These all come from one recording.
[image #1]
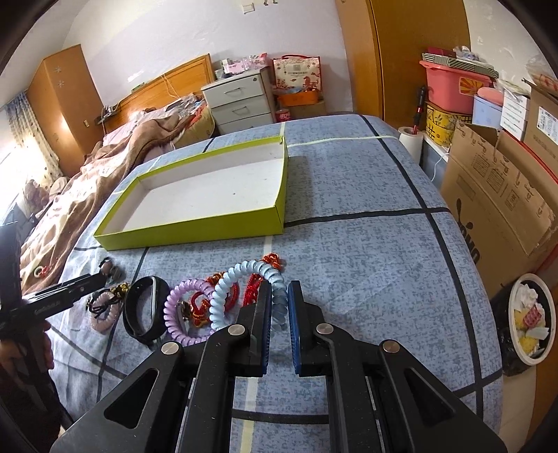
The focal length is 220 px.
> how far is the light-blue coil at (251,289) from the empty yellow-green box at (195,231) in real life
85 mm
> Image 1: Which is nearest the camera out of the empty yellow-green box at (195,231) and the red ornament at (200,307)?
the red ornament
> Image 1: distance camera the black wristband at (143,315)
165 mm
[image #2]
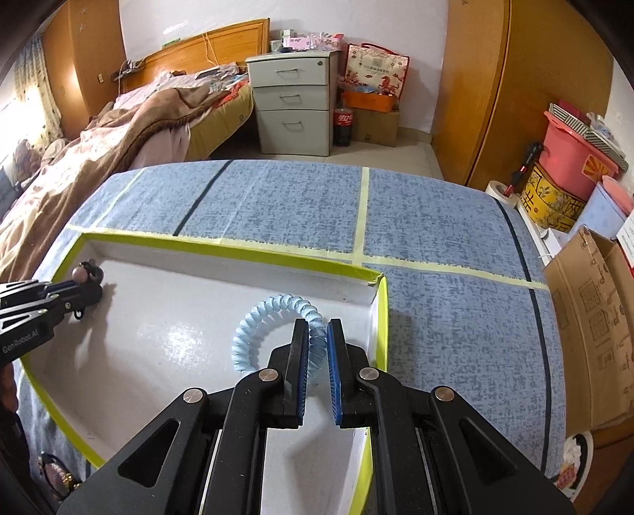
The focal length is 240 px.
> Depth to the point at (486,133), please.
591 mm
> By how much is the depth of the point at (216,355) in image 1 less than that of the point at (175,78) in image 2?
974 mm
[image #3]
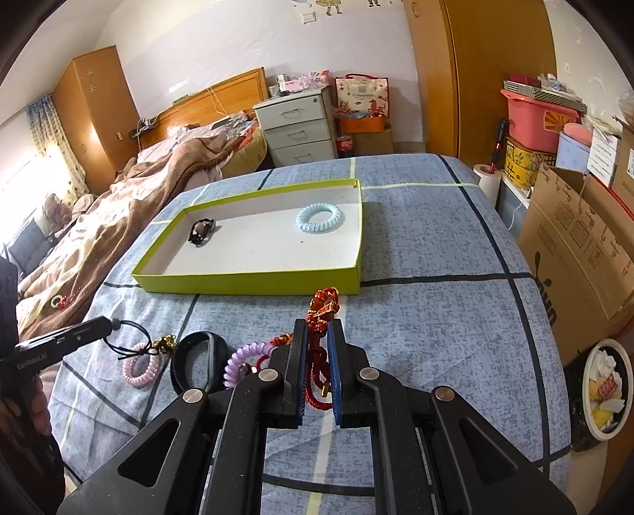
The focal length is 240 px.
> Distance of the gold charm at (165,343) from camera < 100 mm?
no
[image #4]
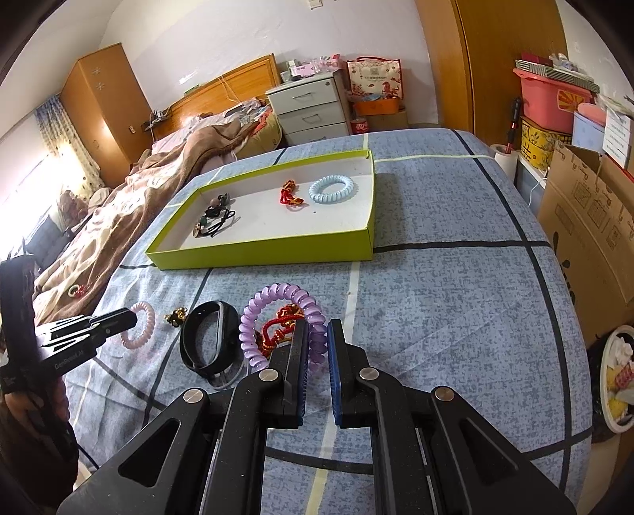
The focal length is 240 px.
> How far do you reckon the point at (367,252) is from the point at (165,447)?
175 mm
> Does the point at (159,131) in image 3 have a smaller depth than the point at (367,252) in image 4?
no
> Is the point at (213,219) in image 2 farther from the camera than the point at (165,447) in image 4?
yes
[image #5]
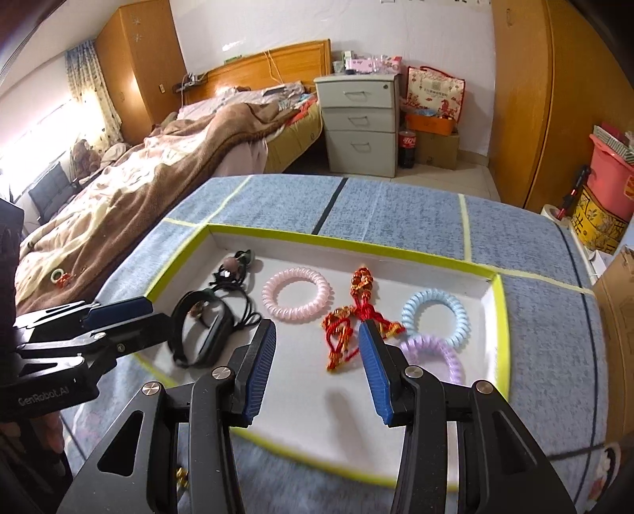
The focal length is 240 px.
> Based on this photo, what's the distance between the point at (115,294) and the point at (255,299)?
210 mm
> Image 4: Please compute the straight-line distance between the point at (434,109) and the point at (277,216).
1742 mm
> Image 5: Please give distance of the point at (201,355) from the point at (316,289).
105 mm
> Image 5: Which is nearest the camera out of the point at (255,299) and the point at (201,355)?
the point at (201,355)
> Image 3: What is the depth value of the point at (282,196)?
311 mm
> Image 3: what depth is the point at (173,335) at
200 mm
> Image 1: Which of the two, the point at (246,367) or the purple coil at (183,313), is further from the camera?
the purple coil at (183,313)
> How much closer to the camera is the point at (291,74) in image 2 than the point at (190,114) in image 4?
773 mm
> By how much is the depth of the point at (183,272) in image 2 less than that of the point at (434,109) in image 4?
1160 mm
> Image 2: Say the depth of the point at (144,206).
220 mm
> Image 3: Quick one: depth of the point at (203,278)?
215 mm
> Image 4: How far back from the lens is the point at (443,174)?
243 mm
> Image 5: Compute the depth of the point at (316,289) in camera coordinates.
201 mm
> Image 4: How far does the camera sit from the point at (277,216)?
272 mm
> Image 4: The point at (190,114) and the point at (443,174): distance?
2227 mm
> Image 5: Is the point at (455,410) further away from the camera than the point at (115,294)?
no
